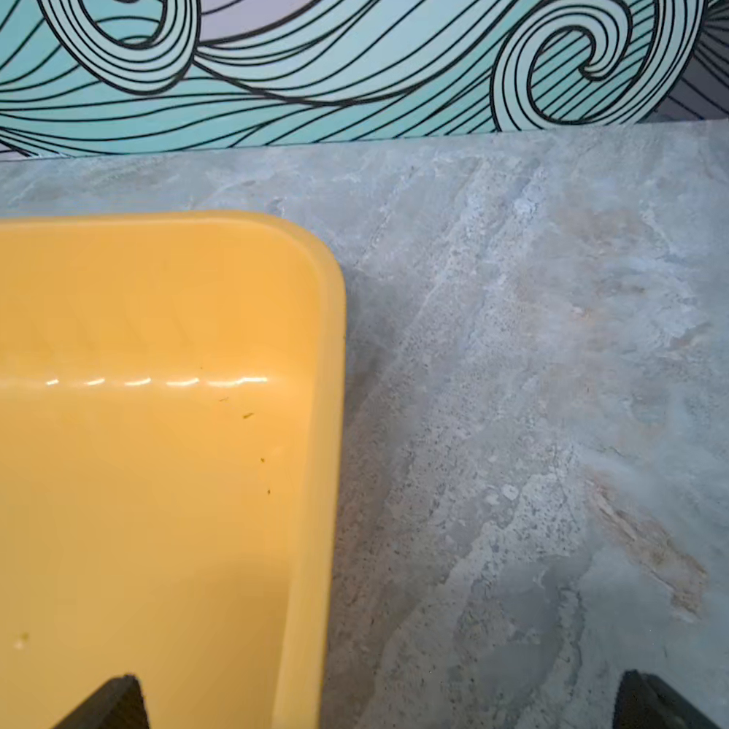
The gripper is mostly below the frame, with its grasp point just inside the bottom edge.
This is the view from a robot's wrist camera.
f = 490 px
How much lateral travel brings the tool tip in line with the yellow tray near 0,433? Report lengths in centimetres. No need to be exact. 15 cm to the left
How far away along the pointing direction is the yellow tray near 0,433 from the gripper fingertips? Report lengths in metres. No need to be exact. 0.11 m
